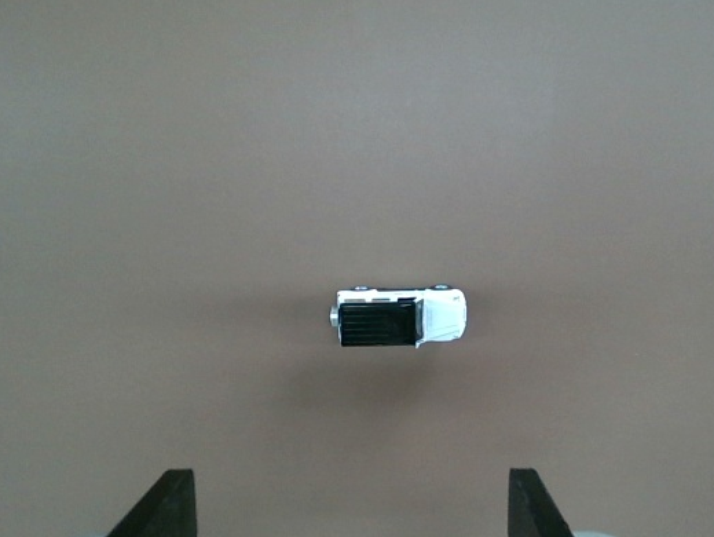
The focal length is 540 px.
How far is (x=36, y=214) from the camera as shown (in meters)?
0.557

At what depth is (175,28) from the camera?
0.520m

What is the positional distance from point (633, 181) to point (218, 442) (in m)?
0.507

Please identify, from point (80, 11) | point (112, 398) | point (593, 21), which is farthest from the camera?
point (112, 398)

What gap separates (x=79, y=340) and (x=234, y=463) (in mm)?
209

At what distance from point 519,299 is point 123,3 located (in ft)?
1.574

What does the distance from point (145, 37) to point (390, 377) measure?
0.412m

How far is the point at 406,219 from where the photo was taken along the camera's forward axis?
0.531m

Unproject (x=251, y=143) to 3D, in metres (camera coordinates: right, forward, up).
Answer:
(-0.103, 0.531, 0.122)

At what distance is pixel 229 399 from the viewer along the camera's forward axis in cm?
57.1

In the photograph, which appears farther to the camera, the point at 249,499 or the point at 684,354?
the point at 249,499

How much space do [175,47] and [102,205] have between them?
0.172 m

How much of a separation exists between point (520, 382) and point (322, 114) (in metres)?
0.337

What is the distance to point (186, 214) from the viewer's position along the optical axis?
0.546m

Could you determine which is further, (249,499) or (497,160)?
(249,499)

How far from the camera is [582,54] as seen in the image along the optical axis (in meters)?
0.496

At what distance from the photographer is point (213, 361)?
1.857ft

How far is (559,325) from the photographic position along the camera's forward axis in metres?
0.535

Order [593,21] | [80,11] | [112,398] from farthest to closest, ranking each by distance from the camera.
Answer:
[112,398], [80,11], [593,21]

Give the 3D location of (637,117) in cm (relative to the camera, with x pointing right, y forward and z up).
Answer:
(27.1, 50.0, 14.6)

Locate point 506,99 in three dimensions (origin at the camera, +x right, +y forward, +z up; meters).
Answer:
(0.144, 0.507, 0.162)

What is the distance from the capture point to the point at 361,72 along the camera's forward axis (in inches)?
20.22

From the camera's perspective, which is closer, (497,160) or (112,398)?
(497,160)
